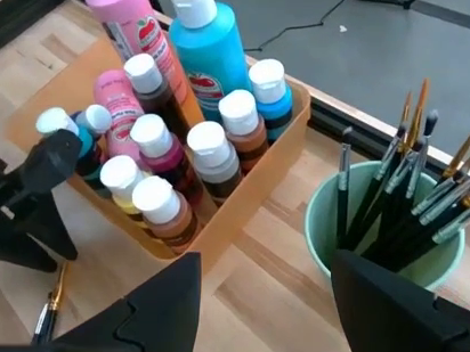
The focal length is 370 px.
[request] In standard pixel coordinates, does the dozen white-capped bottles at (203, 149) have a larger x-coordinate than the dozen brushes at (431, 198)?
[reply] no
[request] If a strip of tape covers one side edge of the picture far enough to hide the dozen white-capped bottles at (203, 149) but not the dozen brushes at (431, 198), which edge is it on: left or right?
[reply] left
